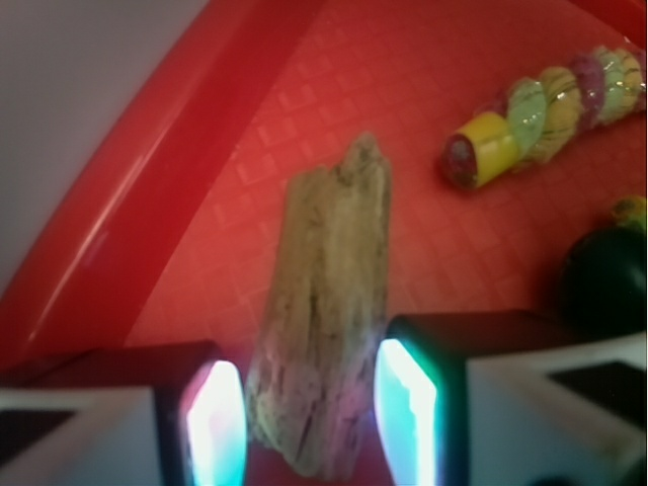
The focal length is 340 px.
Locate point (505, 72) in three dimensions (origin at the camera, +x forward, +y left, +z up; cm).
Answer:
(8.2, -5.1, 4.5)

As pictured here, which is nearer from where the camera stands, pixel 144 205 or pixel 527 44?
pixel 144 205

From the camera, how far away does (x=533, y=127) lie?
2.48 inches

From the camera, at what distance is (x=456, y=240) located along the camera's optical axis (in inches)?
2.76

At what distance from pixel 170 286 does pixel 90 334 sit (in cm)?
1.7

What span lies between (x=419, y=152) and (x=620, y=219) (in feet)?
0.15

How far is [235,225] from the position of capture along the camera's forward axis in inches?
2.82

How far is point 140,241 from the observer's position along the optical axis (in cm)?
6.5

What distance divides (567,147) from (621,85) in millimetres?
18

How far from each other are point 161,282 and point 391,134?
61 mm

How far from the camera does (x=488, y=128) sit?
6.4 cm

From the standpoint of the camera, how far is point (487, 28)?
0.09 m

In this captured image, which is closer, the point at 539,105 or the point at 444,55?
the point at 539,105

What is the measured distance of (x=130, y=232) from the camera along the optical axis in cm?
6.3

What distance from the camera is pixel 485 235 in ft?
0.23

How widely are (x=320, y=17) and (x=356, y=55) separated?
0.62 inches

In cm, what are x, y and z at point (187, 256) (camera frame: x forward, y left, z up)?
(7.0, 2.5, -0.2)

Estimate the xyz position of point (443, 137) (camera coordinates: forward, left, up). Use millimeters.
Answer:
(77, -32, 26)

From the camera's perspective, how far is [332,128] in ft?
0.25

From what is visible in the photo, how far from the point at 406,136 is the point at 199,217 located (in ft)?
0.17
